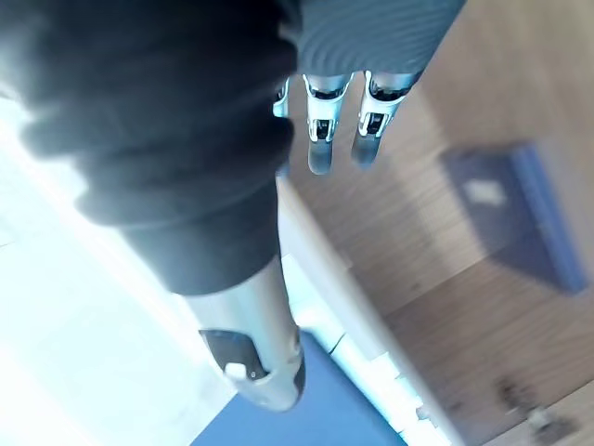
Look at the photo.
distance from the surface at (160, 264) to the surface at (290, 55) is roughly 5.4 cm
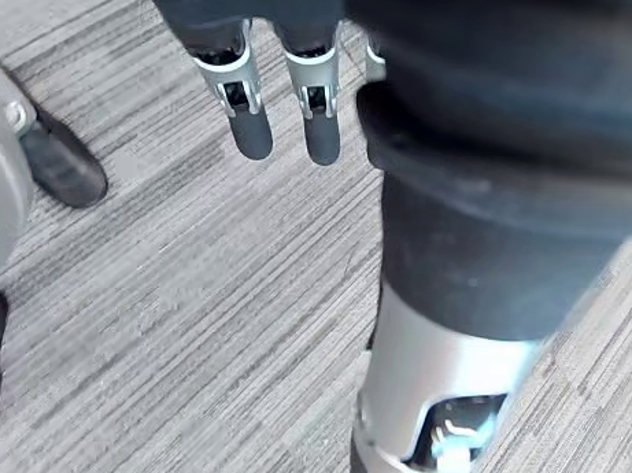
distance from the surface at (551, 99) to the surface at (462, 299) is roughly 3.3 cm
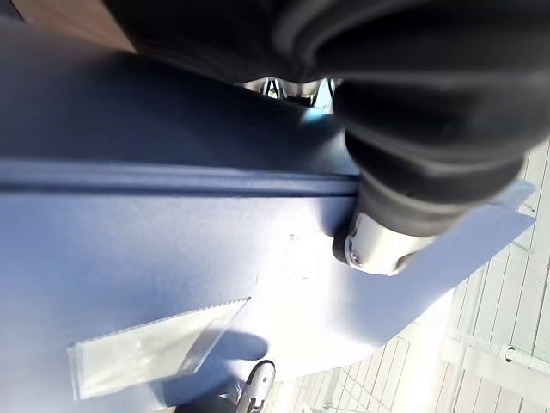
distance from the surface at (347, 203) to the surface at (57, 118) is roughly 8.4 cm
